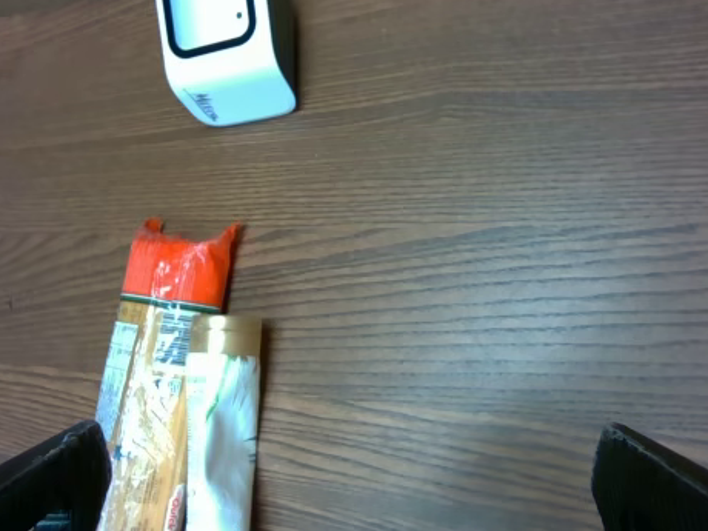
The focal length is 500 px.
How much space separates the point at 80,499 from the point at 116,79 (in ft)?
1.573

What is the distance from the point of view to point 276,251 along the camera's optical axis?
0.376m

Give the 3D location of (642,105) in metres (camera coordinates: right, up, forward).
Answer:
(0.185, 0.102, 0.319)

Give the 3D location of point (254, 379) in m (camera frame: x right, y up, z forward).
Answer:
(-0.066, -0.076, 0.332)

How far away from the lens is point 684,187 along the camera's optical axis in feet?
0.987

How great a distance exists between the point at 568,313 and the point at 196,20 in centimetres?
32.5

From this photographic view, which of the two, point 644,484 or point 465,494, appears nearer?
point 644,484

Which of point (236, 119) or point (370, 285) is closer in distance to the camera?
point (370, 285)

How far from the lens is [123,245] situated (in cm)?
42.3

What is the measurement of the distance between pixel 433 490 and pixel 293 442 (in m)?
0.098

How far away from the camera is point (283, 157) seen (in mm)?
393

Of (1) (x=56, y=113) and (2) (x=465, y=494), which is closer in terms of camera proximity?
(2) (x=465, y=494)

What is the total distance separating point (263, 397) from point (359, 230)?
0.137 m

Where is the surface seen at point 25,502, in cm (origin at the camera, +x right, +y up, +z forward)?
(-4.7, -3.4, 7.1)

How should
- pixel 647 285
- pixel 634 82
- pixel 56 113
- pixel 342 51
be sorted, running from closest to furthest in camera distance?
pixel 647 285, pixel 634 82, pixel 342 51, pixel 56 113

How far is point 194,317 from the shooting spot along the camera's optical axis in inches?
12.96

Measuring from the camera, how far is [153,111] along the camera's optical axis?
0.448m

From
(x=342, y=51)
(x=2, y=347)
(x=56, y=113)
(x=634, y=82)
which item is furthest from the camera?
(x=56, y=113)

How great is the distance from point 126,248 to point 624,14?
0.414 meters

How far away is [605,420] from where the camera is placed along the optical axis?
0.936ft

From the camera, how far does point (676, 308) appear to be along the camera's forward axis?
0.287m

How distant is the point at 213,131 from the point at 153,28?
144 millimetres

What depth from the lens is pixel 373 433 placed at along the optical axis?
32.4 cm
